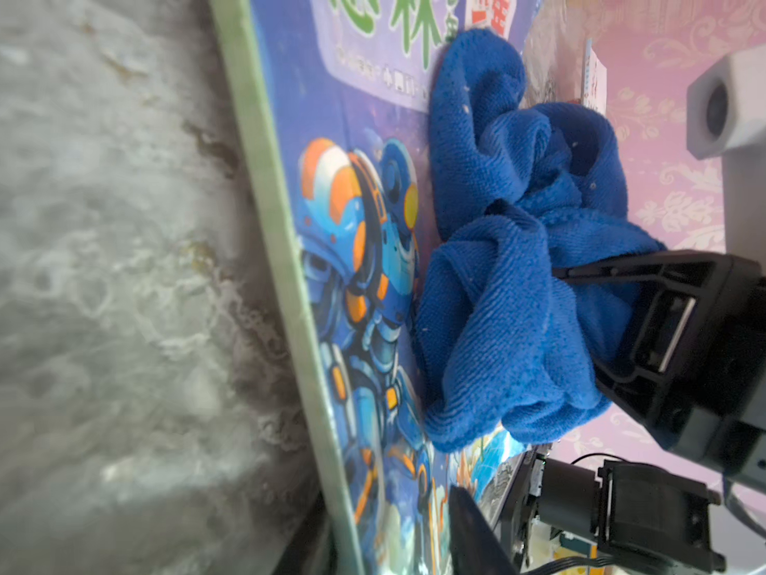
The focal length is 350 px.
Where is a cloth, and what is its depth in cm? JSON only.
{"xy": [528, 176], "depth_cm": 14.2}
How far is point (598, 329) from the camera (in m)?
0.157
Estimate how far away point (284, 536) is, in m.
0.092
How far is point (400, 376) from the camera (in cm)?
11.5
